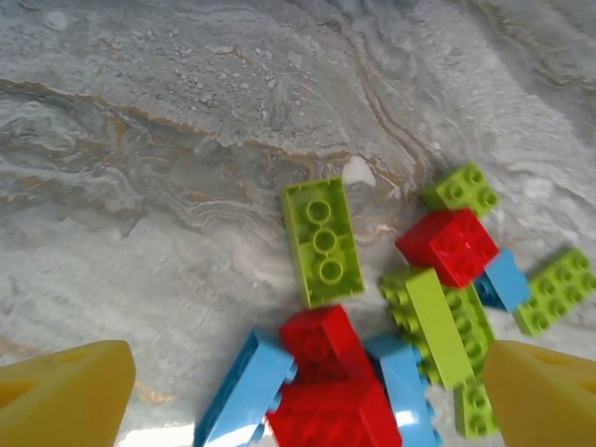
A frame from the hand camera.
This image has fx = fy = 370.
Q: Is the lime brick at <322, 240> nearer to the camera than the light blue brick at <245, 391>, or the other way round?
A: The light blue brick.
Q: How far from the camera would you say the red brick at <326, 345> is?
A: 182 mm.
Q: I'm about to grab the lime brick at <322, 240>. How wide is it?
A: 35 mm.
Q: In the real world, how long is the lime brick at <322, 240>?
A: 63 mm.
